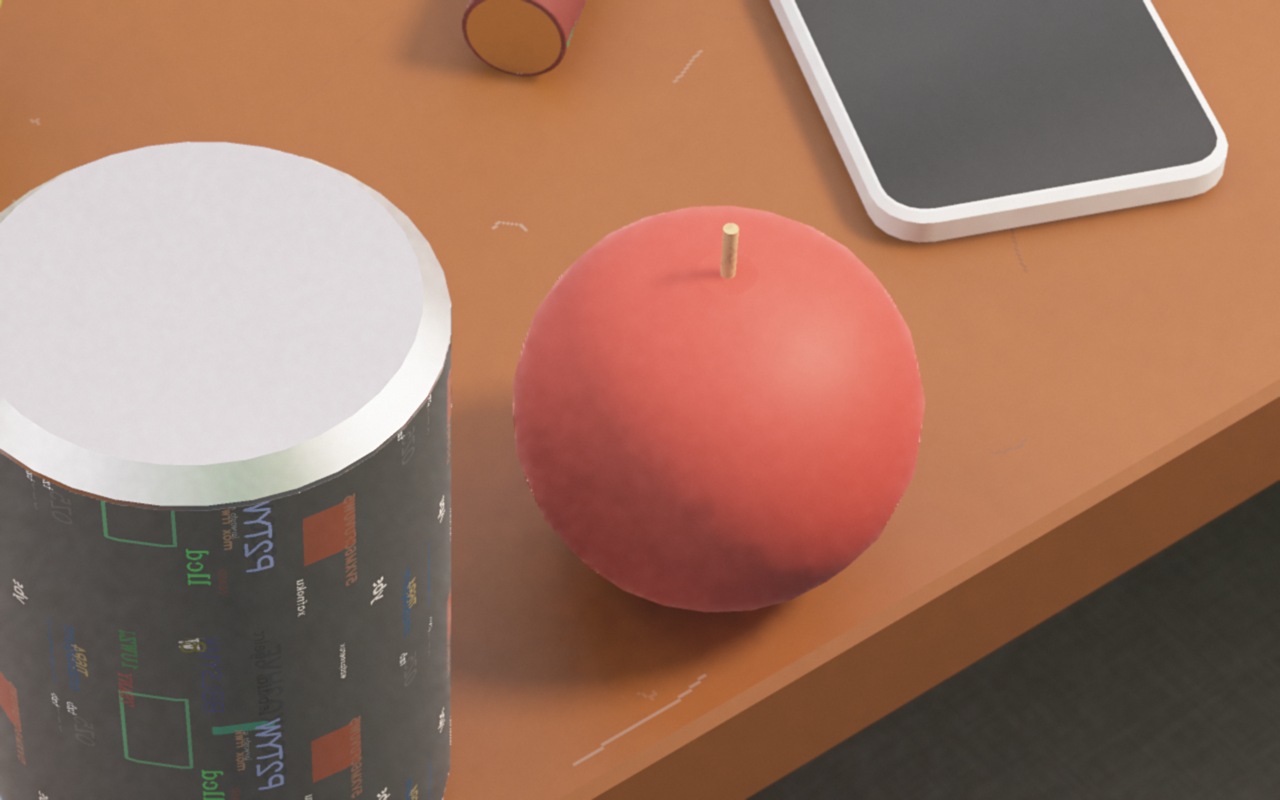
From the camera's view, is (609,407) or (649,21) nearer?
(609,407)

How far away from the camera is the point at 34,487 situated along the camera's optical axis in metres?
0.56

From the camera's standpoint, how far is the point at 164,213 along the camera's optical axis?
0.59 m

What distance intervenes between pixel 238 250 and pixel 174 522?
4.8 centimetres

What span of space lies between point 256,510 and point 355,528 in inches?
0.76

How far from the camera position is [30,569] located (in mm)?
575

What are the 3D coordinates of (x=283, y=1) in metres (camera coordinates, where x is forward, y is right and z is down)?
(0.788, -0.071, -0.079)

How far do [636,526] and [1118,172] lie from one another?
0.497 feet

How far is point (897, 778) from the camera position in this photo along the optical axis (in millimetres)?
1443

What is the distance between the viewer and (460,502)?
0.70m

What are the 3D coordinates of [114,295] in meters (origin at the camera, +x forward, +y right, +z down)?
(0.576, -0.076, -0.015)

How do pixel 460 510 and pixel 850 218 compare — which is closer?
pixel 460 510

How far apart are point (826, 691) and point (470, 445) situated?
0.08 metres

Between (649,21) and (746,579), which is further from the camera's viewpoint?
(649,21)

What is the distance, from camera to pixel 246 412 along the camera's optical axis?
0.56m

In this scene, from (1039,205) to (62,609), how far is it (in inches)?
9.51

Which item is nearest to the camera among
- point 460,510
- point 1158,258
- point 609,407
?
point 609,407

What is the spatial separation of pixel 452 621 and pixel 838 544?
0.231 feet

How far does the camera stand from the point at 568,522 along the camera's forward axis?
0.66m

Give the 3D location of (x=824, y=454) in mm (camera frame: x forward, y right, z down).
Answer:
(643, 30, 9)

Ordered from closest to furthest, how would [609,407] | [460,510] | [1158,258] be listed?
[609,407] → [460,510] → [1158,258]

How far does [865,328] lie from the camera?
65.2 centimetres

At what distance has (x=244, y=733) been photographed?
591 millimetres
